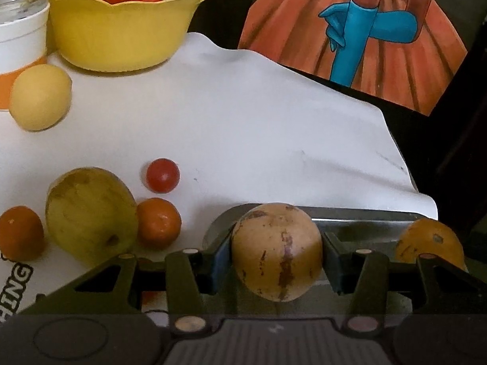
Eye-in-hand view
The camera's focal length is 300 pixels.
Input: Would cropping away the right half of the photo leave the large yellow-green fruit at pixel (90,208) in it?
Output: Yes.
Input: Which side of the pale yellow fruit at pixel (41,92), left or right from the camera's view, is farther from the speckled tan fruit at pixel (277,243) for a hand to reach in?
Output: Left.
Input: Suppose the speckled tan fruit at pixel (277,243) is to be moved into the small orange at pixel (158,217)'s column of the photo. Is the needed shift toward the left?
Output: Yes.
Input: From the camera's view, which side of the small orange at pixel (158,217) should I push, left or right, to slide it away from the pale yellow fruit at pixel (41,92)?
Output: Left.
